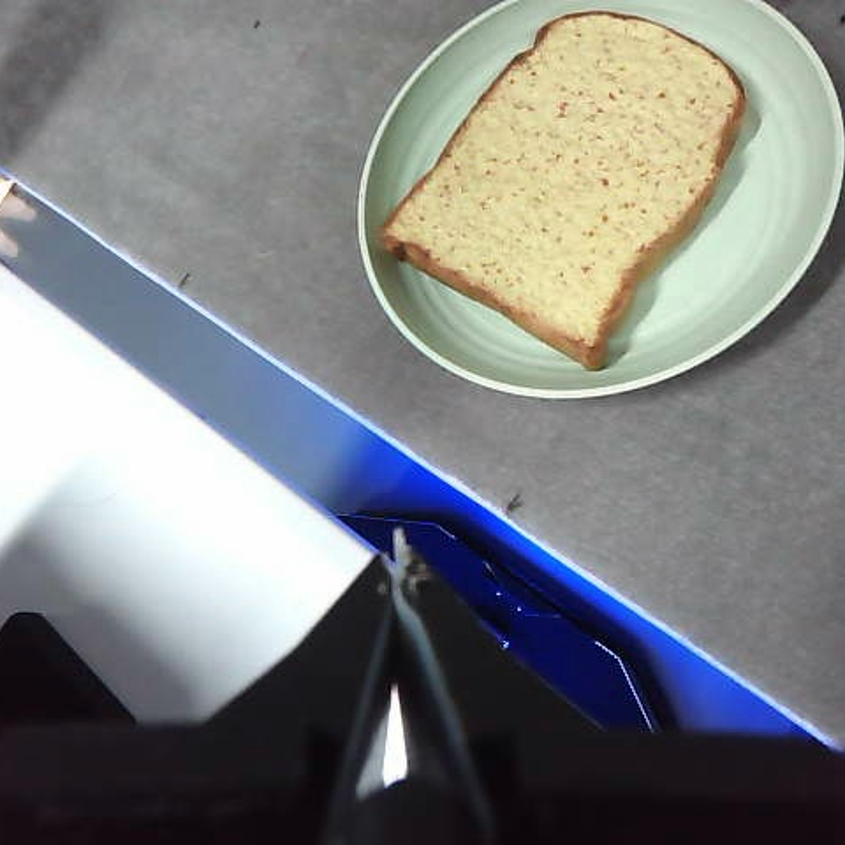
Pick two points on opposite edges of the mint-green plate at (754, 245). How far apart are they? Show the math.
True span: about 19.6 cm
Edge pixels: (360, 198), (837, 198)
Span in the image = 837 - 360 = 477 px
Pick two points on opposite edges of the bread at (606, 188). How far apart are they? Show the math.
True span: about 11.2 cm
Edge pixels: (477, 103), (682, 239)
Span in the image = sqrt((682 - 477)^2 + (239 - 103)^2) = 246 px
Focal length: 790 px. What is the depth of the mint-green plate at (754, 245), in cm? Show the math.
Depth = focal length * true span / span in the image = 790 * 19.6 / 477 = 32.5 cm
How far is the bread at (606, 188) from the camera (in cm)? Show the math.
Depth = focal length * true span / span in the image = 790 * 11.2 / 246 = 36.0 cm
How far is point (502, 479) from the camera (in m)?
0.339
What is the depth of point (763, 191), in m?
0.327
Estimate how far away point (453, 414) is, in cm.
35.4
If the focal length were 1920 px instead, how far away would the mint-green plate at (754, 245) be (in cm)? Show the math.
Depth = focal length * true span / span in the image = 1920 * 19.6 / 477 = 78.9 cm
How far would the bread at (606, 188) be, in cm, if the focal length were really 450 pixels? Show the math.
Depth = focal length * true span / span in the image = 450 * 11.2 / 246 = 20.5 cm
